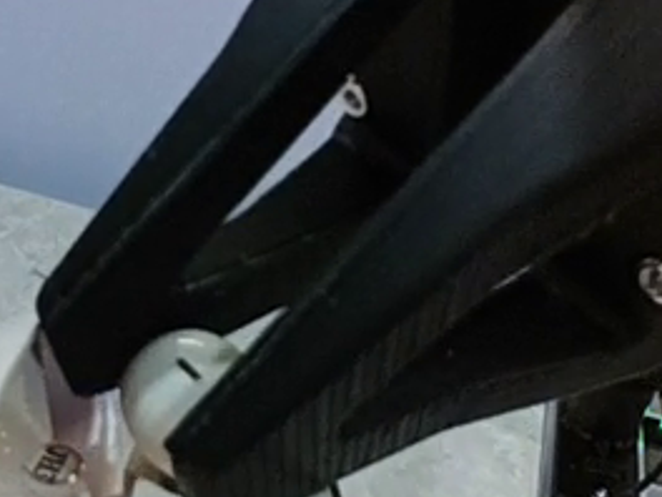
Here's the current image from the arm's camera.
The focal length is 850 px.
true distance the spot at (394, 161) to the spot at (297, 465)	6.0cm
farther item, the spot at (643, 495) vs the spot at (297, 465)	the spot at (643, 495)
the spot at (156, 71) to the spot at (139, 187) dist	82.8cm
